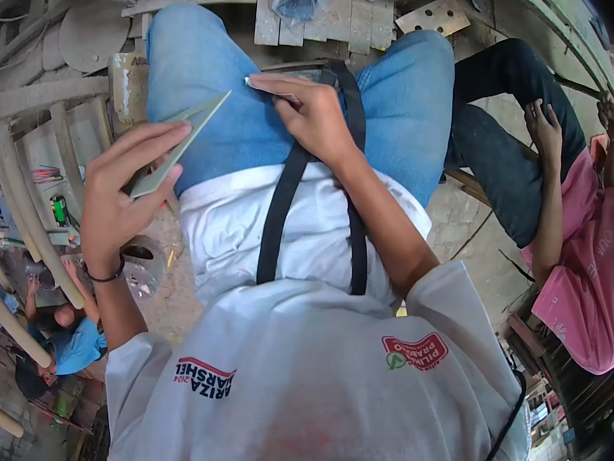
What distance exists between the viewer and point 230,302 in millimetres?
253

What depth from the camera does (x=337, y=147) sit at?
262 mm

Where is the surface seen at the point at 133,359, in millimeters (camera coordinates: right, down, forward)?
(-202, 155, 227)

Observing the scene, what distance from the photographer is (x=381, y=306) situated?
0.31m

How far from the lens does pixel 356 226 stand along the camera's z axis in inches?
12.22

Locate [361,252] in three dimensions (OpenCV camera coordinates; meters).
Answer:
(0.067, 0.026, 0.307)

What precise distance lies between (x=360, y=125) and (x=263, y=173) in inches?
5.53

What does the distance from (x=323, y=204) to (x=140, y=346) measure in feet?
0.90

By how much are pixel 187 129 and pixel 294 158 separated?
0.14 metres

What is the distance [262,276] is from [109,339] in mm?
213

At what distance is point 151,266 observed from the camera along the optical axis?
921 mm

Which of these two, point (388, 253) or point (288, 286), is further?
point (388, 253)

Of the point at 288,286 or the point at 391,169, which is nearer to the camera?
the point at 288,286

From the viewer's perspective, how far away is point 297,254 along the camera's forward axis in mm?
278

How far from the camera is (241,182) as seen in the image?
0.28 meters

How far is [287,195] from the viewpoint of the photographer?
11.25 inches

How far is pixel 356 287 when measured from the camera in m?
0.30

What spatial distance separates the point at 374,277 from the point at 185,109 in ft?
0.98

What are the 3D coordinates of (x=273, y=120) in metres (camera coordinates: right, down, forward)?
(-0.038, -0.134, 0.293)

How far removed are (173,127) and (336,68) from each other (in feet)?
0.98
